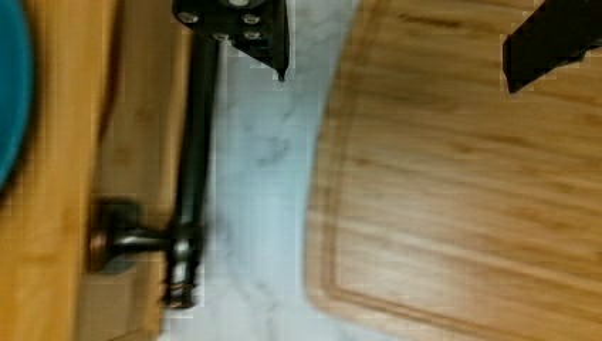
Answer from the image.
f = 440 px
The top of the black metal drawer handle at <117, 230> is 0.114 m above the countertop.
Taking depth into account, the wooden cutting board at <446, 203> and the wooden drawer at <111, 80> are 0.255 m apart.
